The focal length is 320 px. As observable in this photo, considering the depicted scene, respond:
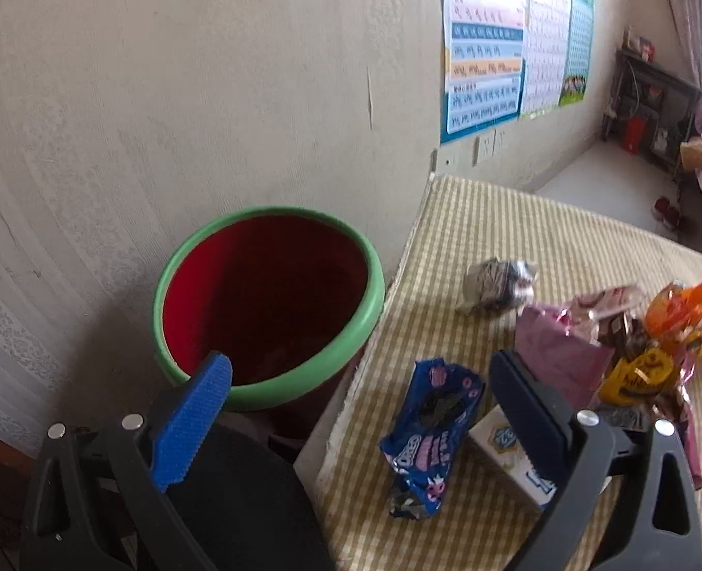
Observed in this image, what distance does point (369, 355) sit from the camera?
26.5cm

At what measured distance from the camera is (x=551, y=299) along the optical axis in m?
0.281

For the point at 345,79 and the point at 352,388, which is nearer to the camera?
the point at 352,388

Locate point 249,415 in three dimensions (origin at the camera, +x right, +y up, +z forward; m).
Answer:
(-0.083, -0.106, 0.234)

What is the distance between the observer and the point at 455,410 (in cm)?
20.1

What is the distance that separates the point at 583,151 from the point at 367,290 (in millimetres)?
1982

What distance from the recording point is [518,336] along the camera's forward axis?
20.4cm

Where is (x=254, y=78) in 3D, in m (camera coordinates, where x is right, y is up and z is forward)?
(-0.130, 0.269, 0.339)

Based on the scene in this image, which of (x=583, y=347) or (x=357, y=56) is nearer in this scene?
(x=583, y=347)

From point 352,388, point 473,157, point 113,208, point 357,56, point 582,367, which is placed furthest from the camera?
point 473,157

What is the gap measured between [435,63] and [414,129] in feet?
0.481

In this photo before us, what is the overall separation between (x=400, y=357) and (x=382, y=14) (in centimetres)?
49.9

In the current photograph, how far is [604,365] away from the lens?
0.443 ft

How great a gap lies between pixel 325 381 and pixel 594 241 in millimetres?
379

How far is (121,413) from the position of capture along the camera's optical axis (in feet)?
1.686

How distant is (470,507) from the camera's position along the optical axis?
17.3 centimetres

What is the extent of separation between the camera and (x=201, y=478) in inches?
6.32

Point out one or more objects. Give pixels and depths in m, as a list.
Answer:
- blue Oreo wrapper (428, 435): 0.194 m
